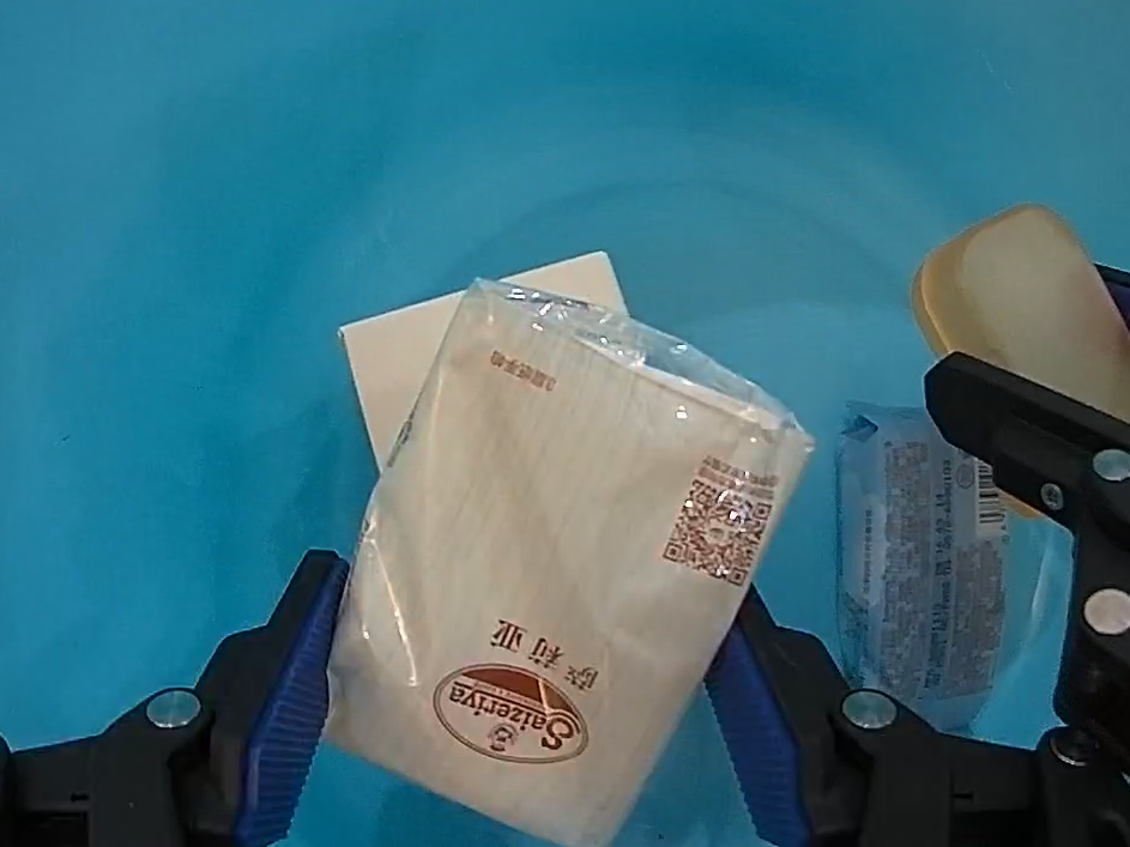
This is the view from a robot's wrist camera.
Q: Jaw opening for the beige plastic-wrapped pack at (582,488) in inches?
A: 2.1 in or so.
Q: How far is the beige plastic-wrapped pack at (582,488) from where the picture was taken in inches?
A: That's 3.9 in.
